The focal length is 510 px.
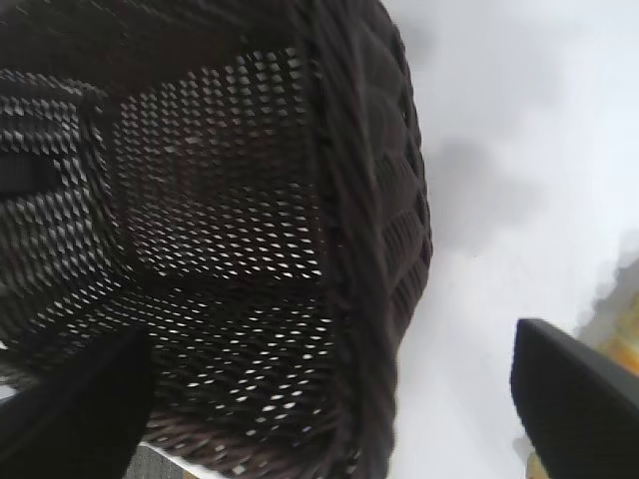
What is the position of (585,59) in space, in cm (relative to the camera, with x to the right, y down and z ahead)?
(14.6, -9.4, 28.7)

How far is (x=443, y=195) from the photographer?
324 mm

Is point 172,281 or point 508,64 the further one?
point 172,281

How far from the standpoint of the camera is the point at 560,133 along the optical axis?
0.292m

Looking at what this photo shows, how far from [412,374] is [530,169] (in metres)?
0.147

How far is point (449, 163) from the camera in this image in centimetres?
32.3

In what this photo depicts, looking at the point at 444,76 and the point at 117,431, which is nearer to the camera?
the point at 117,431

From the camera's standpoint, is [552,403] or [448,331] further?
[448,331]

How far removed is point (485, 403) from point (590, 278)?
3.74 inches

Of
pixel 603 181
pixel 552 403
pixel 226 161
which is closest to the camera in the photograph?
pixel 552 403

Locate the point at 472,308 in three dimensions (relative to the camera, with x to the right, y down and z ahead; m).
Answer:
(0.091, 0.049, 0.313)

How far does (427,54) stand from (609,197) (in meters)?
0.140

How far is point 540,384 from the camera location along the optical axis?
0.346 ft

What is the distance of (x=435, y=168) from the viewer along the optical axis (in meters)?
0.327

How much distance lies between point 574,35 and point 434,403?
232 mm

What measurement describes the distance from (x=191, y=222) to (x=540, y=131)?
0.258m

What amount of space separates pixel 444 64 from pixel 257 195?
0.156 m

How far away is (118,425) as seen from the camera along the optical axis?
10.6 cm

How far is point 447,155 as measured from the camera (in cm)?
32.3

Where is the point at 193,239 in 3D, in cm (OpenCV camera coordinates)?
(-10.2, 0.9, 40.5)

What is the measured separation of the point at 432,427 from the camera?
32.3 centimetres

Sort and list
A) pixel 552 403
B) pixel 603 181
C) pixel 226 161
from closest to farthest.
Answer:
1. pixel 552 403
2. pixel 603 181
3. pixel 226 161

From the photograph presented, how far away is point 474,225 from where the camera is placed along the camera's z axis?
12.36 inches
